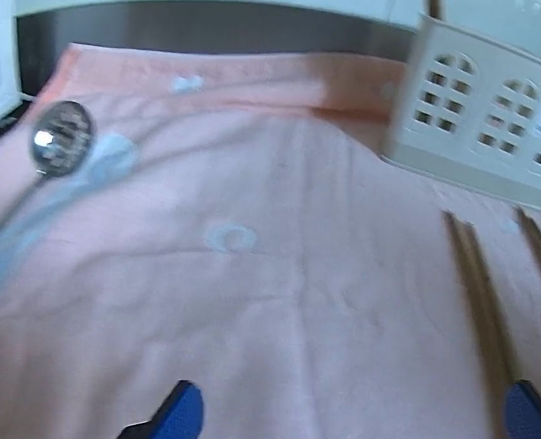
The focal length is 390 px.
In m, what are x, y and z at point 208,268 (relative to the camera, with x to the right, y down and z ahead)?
(-0.036, 0.027, 0.225)

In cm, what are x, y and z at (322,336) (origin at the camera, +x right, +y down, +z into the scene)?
(2.6, 5.9, 19.3)

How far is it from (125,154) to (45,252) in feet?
0.41

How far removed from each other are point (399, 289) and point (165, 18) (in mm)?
387

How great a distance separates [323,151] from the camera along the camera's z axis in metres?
0.35

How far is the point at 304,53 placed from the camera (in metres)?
0.41

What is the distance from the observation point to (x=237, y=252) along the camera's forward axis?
0.24 metres

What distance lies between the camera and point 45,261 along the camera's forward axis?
21.2 centimetres

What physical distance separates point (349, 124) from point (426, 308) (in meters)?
0.25

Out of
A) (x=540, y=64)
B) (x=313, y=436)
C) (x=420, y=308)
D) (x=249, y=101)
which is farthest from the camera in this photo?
(x=249, y=101)

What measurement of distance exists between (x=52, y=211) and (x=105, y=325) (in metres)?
0.12

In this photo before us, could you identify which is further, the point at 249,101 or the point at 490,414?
the point at 249,101

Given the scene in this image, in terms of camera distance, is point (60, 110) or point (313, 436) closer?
point (313, 436)

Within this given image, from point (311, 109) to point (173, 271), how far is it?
0.878ft

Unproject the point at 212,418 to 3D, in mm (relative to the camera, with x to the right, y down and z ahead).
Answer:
(-28, 83, 152)

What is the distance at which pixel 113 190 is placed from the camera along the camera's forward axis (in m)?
0.27

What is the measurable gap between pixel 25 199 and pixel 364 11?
39.3cm

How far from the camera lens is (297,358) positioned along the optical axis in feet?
0.59

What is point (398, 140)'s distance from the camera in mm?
344

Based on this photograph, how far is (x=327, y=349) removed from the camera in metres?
0.19

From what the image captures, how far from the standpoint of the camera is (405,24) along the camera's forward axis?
1.346 feet

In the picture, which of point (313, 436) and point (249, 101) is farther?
point (249, 101)

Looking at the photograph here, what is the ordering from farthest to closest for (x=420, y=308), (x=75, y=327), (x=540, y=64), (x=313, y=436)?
1. (x=540, y=64)
2. (x=420, y=308)
3. (x=75, y=327)
4. (x=313, y=436)
